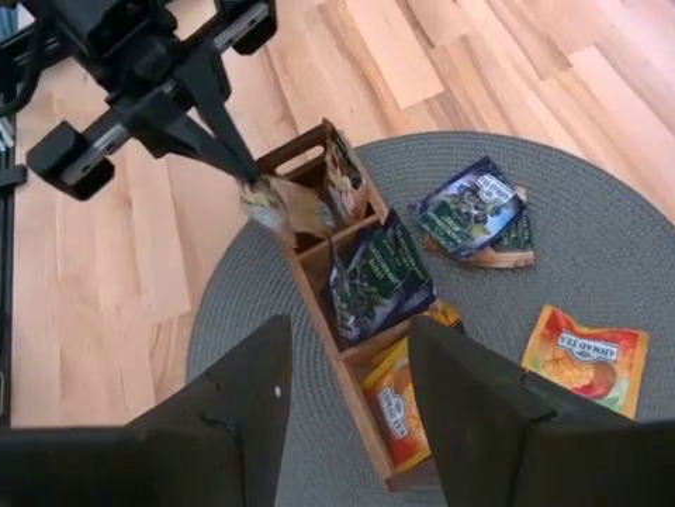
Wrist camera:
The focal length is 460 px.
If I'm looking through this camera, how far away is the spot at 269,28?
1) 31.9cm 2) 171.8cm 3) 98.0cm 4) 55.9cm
1
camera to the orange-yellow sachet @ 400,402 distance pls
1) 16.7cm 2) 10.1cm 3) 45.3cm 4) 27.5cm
4
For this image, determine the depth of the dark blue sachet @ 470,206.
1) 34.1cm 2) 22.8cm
1
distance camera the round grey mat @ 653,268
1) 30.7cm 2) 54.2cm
1
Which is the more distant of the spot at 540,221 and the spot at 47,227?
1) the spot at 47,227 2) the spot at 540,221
1
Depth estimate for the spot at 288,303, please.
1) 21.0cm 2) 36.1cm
2
